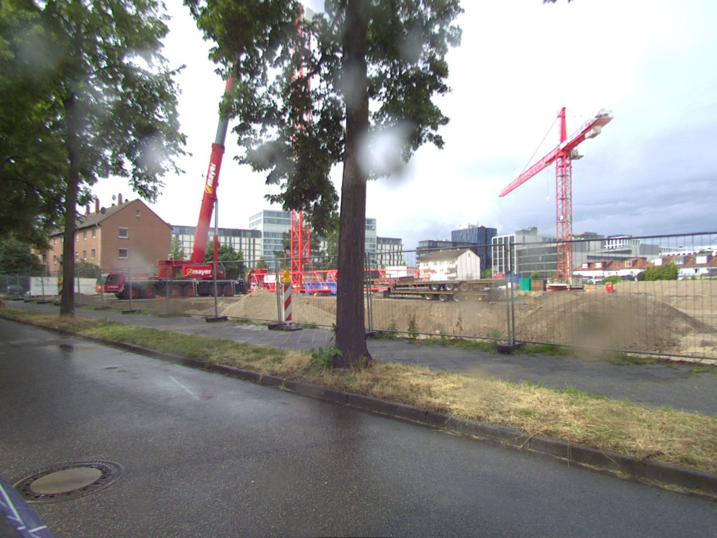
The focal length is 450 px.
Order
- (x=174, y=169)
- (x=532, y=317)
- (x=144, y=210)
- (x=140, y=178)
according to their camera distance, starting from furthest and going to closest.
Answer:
(x=144, y=210) → (x=532, y=317) → (x=174, y=169) → (x=140, y=178)

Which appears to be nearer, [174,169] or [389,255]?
[389,255]

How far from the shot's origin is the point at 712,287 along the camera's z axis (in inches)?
2649

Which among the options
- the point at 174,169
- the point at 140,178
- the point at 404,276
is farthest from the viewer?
the point at 174,169

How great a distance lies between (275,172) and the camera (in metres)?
8.24

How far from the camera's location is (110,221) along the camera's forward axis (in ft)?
195

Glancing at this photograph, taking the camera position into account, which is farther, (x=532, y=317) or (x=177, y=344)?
(x=532, y=317)

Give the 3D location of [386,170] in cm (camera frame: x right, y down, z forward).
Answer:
(55, -191, 888)

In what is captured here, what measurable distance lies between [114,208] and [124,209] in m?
7.94

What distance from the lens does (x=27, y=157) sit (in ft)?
72.9

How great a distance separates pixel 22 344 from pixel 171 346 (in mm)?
4495

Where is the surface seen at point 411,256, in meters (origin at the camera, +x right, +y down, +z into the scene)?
(1.14, -0.27, 9.63)

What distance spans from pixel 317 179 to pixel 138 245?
61.2 m

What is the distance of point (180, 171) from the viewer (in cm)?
1789

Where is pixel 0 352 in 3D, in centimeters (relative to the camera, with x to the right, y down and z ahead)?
(-777, 176, 967)

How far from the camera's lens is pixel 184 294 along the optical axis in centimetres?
4721

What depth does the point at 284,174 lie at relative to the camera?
28.1ft

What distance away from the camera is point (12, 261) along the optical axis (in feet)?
181

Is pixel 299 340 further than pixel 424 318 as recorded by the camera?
No

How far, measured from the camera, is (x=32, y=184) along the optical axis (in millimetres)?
26286

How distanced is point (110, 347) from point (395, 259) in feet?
23.3

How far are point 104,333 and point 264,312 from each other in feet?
71.6

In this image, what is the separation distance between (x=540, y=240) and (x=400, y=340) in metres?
3.75
